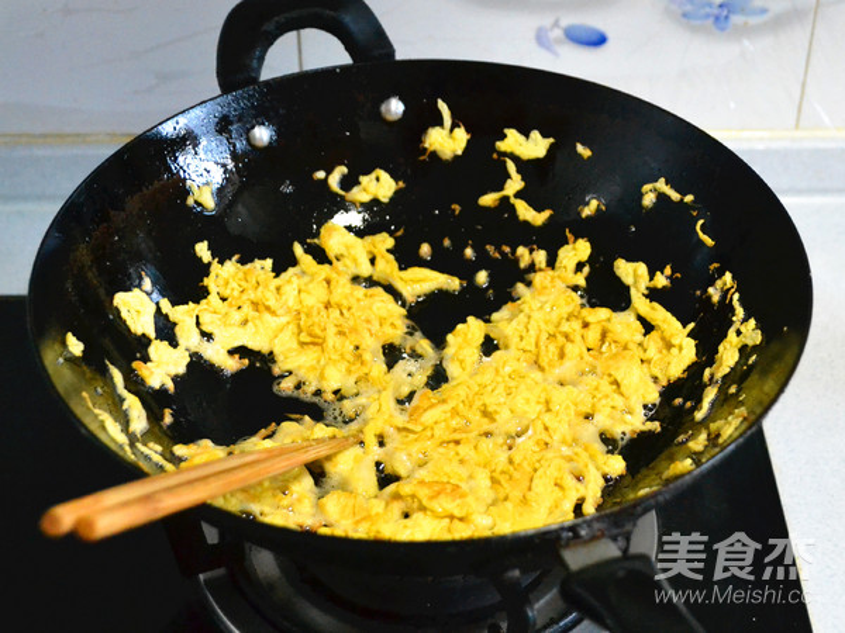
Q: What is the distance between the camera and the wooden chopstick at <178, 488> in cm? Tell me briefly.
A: Along the camera's viewing axis, the wooden chopstick at <178, 488> is 54.9 centimeters out.
